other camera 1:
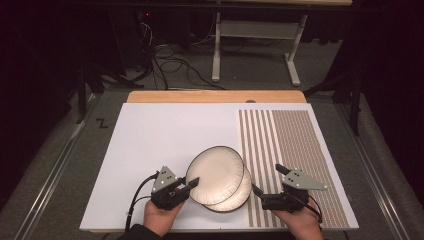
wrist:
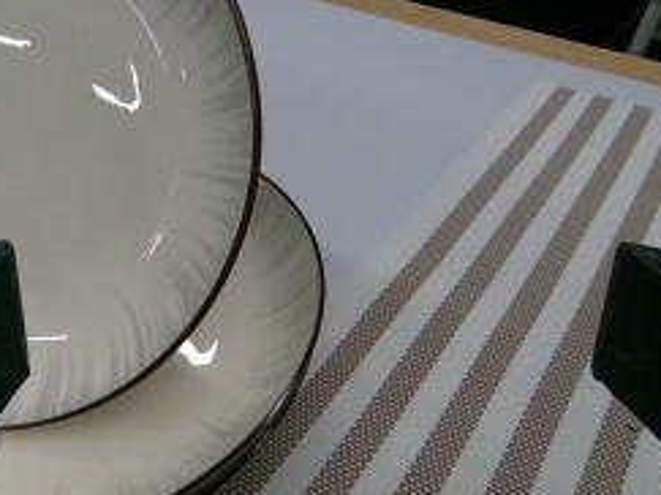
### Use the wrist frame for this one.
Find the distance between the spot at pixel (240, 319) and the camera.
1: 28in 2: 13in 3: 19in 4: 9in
4

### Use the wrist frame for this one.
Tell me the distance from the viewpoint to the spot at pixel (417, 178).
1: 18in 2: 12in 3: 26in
2

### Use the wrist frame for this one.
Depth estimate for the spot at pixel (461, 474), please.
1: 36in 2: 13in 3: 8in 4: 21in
3

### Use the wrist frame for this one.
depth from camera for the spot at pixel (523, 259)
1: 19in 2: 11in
2

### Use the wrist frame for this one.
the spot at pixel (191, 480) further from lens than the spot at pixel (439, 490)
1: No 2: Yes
1

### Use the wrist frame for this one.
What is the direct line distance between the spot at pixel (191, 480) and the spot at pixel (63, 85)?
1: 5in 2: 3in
1

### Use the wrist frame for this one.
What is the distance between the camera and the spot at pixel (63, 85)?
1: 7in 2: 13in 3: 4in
1

